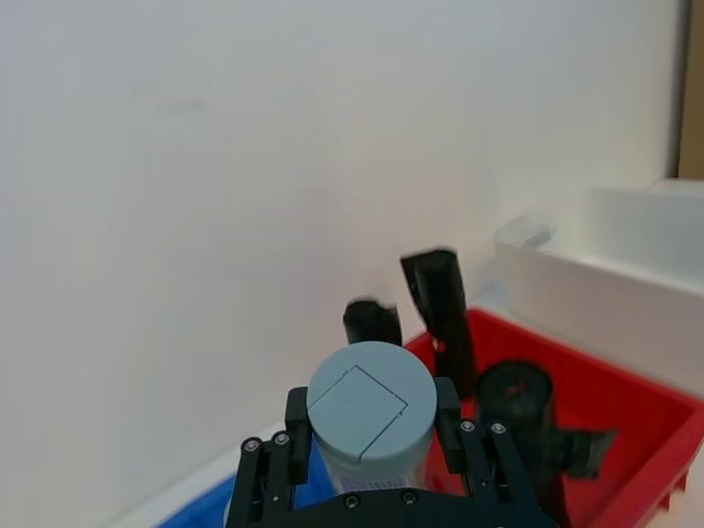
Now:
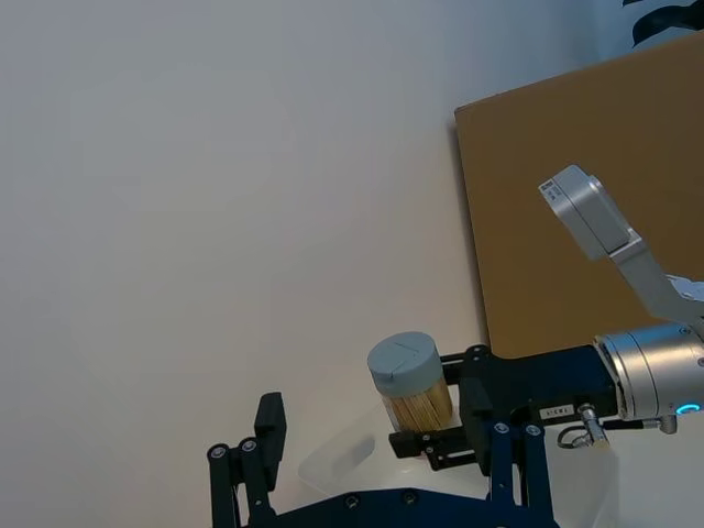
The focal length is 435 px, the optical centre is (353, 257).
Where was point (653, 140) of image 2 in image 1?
out of view
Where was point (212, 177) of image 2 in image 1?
out of view
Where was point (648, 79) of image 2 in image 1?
out of view
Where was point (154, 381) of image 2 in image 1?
[377, 139]
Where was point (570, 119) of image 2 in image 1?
out of view
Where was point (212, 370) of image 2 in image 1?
[421, 138]
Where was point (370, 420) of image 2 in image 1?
[553, 210]
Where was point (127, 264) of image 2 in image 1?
[357, 23]
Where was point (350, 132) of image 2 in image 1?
out of view
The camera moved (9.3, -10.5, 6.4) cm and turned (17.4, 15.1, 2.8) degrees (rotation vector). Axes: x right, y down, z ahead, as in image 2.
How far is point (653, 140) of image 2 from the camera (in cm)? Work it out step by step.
In image 1: out of view, so can't triangulate
Estimated depth ~ 65.1 cm
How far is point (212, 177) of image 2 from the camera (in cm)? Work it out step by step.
In image 1: out of view, so can't triangulate
Estimated depth ~ 48.9 cm
